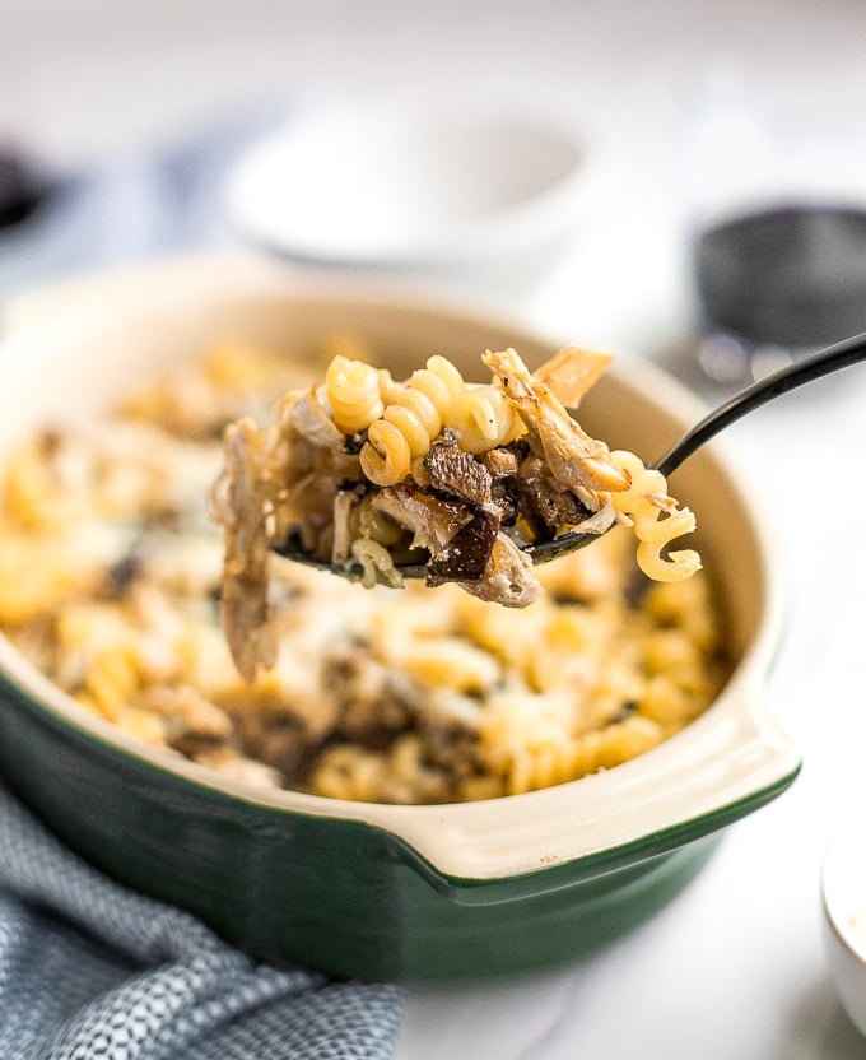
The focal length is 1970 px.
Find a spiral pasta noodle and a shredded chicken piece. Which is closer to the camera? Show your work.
Spiral pasta noodle: pixel (655, 521), depth ≈ 41.5 cm
Shredded chicken piece: pixel (245, 549), depth ≈ 46.6 cm
Depths: 41.5 < 46.6
Answer: spiral pasta noodle
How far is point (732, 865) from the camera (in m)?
0.480
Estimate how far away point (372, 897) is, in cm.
43.0
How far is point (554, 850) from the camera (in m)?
0.404
